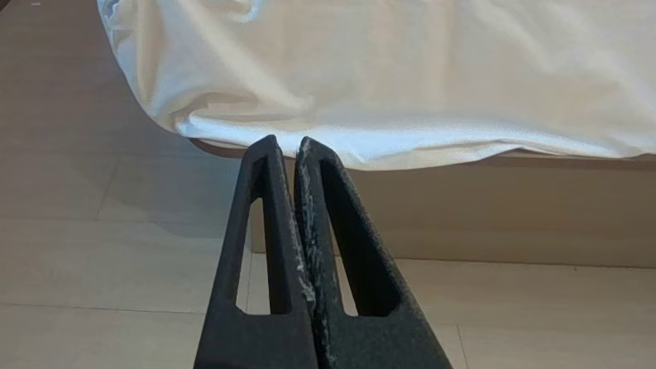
Question: How distant is the surface at (x=537, y=66) from the surface at (x=538, y=239)? Tell me briefly.
Answer: roughly 0.384 m

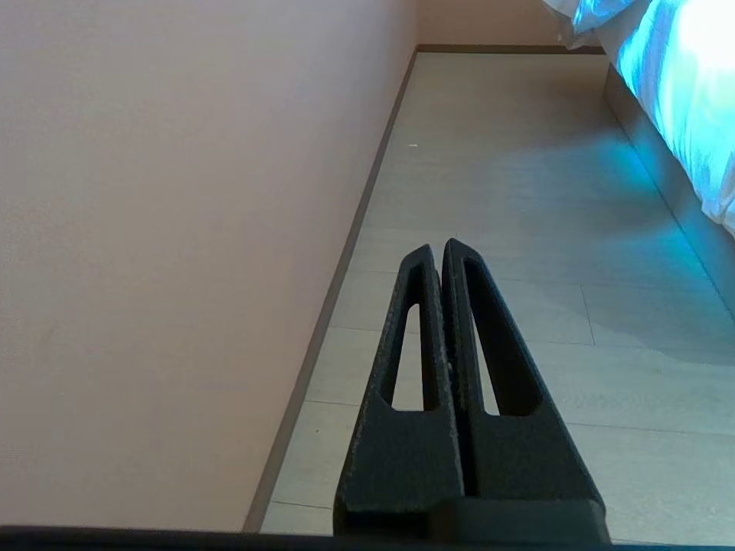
Question: How distant is the surface at (x=205, y=282) from the surface at (x=697, y=199)? Tell me briefly.
Answer: roughly 1.179 m

